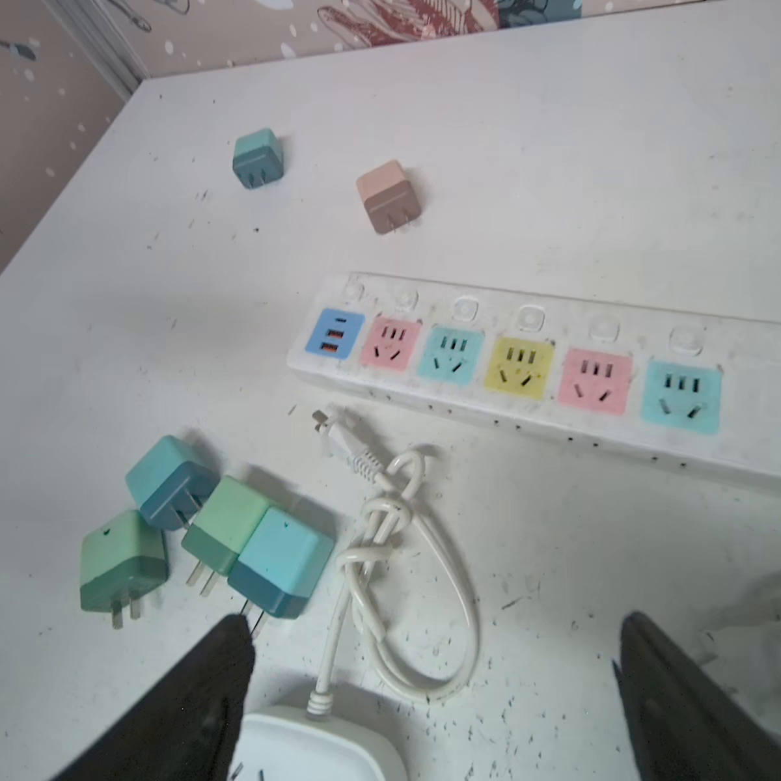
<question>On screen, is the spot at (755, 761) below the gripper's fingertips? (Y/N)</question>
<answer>Y.</answer>
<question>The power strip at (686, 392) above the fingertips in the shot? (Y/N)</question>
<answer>Y.</answer>
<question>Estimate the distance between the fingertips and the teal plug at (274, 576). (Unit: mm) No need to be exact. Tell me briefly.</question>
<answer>I'd put it at 175 mm.</answer>
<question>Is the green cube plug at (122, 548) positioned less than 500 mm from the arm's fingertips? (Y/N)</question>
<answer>Y</answer>
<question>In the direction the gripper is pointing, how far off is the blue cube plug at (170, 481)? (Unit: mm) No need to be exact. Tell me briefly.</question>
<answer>That'd be 165 mm.</answer>
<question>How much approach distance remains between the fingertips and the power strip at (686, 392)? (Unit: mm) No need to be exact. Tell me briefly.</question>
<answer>About 135 mm, forward only.</answer>
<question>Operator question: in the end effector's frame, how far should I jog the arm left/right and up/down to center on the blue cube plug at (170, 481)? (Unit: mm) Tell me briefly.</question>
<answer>Move the gripper 167 mm left and 91 mm down.</answer>
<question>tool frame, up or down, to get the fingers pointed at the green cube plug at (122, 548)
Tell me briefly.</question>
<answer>Shift down.</answer>
